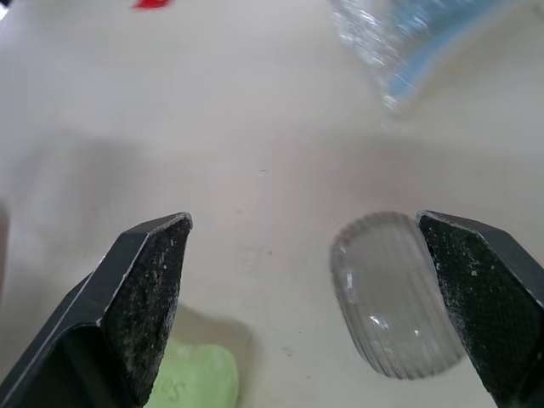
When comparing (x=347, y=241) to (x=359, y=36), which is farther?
(x=359, y=36)

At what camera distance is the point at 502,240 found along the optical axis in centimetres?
7.1

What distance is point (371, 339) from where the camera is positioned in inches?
5.94

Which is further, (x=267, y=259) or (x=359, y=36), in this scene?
(x=359, y=36)

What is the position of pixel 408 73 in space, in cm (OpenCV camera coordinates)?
(8.2, -7.9, 19.8)

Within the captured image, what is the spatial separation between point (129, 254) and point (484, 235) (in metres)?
0.075

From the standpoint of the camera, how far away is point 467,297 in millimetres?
77

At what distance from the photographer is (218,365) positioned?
0.556ft

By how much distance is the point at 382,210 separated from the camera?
17.3cm

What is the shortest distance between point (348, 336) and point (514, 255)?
104mm

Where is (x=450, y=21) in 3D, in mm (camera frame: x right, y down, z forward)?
(108, -110, 197)

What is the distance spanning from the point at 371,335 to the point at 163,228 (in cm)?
11.4

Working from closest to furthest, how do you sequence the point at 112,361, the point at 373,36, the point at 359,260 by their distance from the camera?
the point at 112,361
the point at 359,260
the point at 373,36

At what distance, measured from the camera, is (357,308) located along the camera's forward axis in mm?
159

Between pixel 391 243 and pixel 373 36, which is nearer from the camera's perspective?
pixel 391 243

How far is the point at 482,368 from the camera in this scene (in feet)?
0.236

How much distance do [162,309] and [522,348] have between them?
73mm

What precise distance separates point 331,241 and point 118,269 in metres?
0.130

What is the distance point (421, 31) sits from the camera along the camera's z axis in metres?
0.205

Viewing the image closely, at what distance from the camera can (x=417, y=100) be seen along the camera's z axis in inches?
7.42

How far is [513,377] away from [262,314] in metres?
0.129

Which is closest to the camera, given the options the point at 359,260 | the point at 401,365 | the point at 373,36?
the point at 401,365

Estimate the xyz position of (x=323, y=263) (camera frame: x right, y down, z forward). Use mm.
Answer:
(27, 31, 175)
